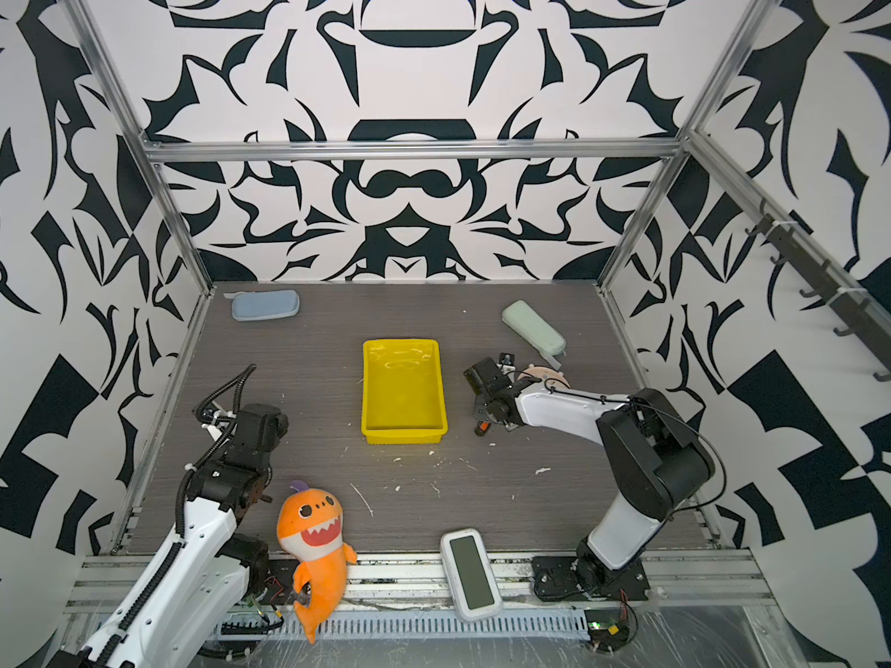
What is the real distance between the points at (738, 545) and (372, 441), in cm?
73.5
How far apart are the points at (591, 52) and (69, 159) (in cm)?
99.0
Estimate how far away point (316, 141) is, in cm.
95.7
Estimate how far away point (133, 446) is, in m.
0.94
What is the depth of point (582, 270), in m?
1.24
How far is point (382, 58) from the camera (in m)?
0.83
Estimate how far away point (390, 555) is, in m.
0.79
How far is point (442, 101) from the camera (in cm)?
89.2
